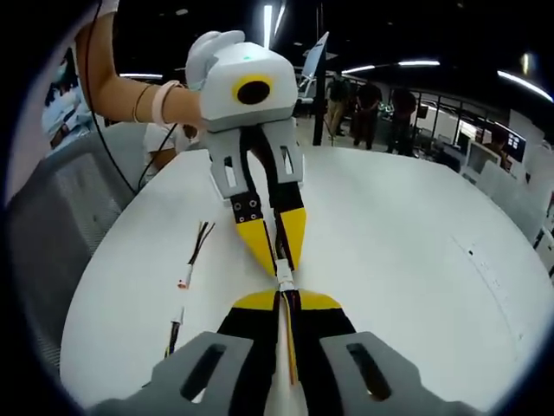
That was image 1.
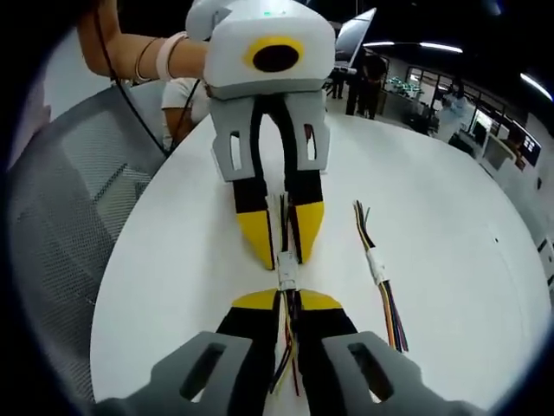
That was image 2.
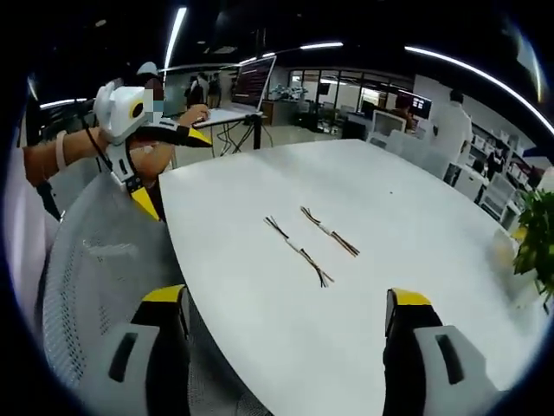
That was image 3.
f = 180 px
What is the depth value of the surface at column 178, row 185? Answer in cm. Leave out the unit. 44.9
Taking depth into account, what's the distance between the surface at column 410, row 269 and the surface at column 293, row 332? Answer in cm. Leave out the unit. 24.7
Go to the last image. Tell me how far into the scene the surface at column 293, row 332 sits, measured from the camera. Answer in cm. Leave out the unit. 19.1
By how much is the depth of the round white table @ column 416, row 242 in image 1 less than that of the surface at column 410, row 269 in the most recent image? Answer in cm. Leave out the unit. 6.6
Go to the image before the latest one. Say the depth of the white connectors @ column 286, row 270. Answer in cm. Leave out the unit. 13.6
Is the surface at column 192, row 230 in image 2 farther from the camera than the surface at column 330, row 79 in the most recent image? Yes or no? no
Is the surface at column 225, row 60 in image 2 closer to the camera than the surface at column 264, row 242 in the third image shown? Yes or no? yes
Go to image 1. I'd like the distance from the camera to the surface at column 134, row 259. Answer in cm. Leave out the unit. 16.2
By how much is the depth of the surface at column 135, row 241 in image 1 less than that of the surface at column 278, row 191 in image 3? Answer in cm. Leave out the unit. 27.1
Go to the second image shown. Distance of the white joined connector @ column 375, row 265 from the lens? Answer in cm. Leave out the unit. 13.6
